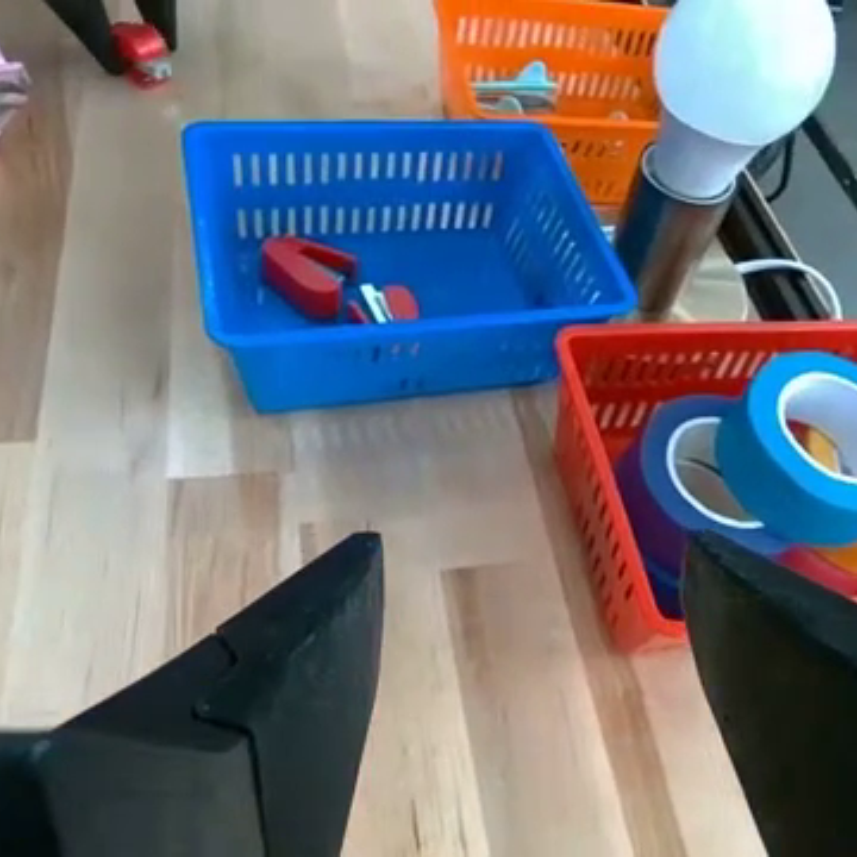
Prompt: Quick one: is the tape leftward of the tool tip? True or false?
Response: False

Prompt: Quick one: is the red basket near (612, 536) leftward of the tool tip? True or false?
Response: False

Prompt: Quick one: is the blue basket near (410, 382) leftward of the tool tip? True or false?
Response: True

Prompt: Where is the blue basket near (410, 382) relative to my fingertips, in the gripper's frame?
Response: 1.3 inches left; 1.2 inches down; 7.3 inches forward

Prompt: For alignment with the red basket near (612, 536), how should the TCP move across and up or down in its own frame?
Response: 1.3 inches right; 2.4 inches down

